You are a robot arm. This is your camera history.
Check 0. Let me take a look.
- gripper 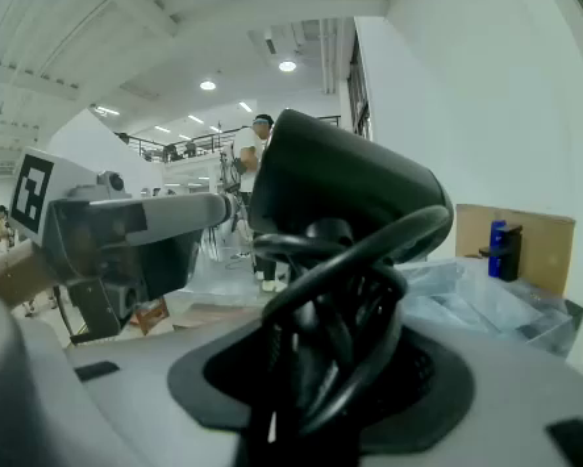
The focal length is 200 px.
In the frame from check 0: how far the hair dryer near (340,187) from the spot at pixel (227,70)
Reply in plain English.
Somewhere around 7.10 meters.
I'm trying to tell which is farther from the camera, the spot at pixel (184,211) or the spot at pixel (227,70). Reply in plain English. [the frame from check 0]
The spot at pixel (227,70), it's more distant.
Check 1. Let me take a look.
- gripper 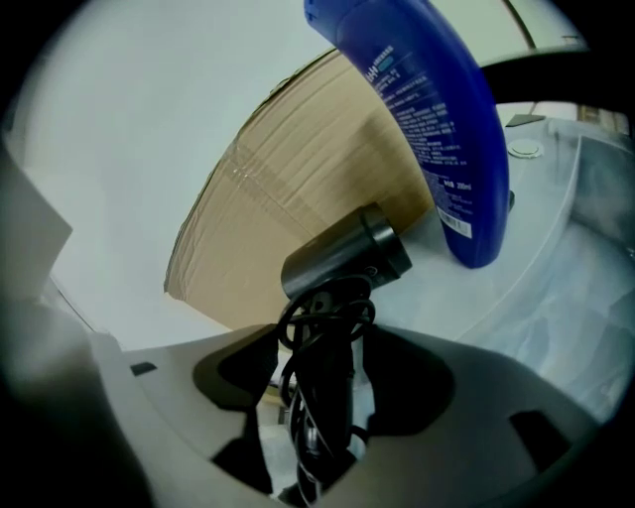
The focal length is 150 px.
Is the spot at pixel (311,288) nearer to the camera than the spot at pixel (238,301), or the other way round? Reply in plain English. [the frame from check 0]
Looks like the spot at pixel (311,288).
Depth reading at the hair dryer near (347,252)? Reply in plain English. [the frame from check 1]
The depth is 0.11 meters.
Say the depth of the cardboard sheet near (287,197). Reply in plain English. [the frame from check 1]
0.15 meters, roughly.
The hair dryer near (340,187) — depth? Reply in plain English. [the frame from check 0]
Roughly 0.09 meters.
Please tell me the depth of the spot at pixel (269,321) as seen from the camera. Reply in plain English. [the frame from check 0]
It's about 0.09 meters away.
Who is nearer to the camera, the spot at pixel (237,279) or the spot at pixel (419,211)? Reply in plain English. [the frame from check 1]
Closer: the spot at pixel (419,211)
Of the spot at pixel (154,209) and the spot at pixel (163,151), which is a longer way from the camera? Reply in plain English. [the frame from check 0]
Looks like the spot at pixel (163,151).
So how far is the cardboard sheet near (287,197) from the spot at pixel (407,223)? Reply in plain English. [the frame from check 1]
It comes to 0.14 meters.
